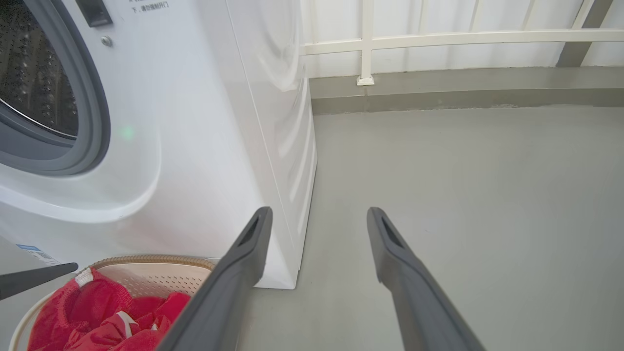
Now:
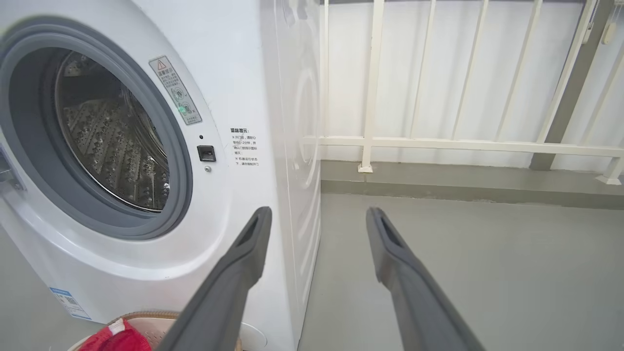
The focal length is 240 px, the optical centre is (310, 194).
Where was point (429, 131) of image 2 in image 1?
[441, 24]
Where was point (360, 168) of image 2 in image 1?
[359, 81]
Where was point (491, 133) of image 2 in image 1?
[518, 20]
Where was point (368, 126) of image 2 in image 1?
[366, 23]
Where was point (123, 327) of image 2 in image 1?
[91, 277]
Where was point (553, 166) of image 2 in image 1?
[584, 63]
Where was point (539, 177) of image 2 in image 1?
[568, 74]
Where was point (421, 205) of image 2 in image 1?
[432, 118]
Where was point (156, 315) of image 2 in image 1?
[129, 260]
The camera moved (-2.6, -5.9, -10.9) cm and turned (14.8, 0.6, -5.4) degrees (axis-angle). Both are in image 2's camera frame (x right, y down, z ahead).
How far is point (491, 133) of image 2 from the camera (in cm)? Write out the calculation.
Same point in image 1: (518, 20)
Lens distortion: too large to triangulate
Estimated depth ≈ 115.0 cm
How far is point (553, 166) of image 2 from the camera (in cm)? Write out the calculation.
Same point in image 1: (584, 63)
Lens distortion: too large to triangulate
Estimated depth ≈ 124.1 cm
